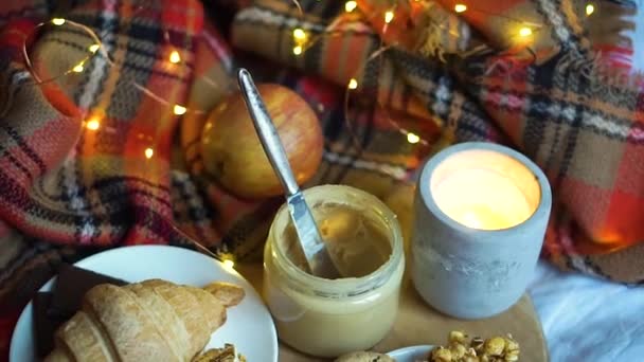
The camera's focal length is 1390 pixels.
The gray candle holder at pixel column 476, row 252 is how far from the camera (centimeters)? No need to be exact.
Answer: Approximately 81 centimeters
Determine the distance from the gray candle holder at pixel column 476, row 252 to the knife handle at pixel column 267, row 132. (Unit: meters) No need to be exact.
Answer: Approximately 0.14 meters
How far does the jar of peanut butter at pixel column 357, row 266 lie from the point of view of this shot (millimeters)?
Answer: Approximately 865 millimeters
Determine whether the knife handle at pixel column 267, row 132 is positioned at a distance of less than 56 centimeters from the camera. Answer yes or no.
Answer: No
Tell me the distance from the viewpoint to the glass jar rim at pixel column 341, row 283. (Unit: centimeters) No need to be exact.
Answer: Approximately 80 centimeters
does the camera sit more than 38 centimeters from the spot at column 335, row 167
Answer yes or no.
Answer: Yes
